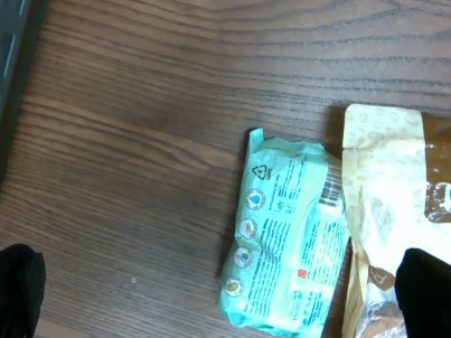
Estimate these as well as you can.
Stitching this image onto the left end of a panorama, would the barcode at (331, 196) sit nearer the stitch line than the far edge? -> yes
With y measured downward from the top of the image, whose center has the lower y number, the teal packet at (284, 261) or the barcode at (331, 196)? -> the barcode
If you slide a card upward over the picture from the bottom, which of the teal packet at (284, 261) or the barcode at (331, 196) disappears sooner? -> the teal packet
